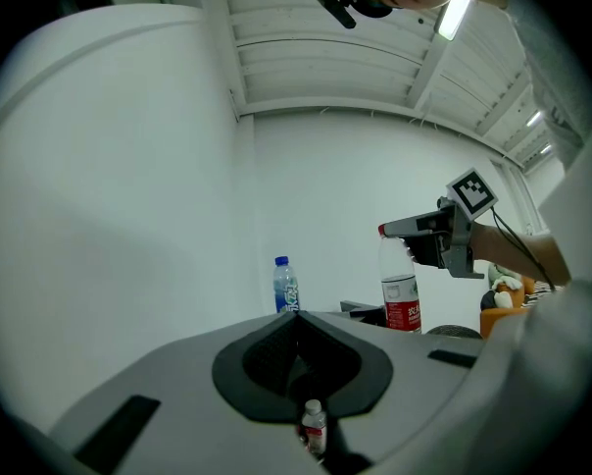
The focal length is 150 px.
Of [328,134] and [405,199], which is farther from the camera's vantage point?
[328,134]

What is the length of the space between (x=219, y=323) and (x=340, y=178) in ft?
3.72

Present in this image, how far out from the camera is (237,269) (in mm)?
751

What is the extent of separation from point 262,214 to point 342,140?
3.213 feet

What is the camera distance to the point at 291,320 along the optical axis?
0.323ft

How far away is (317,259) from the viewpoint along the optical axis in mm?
852

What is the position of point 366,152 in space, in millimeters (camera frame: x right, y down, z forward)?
(614, -735, 1116)

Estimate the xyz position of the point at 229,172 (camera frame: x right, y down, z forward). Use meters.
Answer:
(-0.438, -0.434, 0.882)

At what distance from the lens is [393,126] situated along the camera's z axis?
4.201ft

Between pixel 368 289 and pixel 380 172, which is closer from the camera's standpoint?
pixel 368 289

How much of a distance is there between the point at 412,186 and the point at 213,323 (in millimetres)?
1606

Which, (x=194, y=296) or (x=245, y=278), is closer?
(x=194, y=296)

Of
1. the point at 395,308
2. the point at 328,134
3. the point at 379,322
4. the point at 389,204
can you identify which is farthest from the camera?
the point at 328,134

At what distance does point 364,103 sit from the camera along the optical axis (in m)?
1.17

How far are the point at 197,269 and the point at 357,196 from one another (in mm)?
1022

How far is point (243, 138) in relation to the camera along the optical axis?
3.471 feet

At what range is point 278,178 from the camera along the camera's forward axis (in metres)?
1.00

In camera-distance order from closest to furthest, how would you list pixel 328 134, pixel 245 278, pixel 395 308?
pixel 395 308 → pixel 245 278 → pixel 328 134

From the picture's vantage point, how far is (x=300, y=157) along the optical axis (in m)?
1.07

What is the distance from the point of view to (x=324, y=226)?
2.995ft

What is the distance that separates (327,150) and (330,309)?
116.8 cm

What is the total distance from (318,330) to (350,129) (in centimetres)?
166.4

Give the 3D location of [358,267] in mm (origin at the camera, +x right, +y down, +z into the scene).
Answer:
(374, 181, 848)
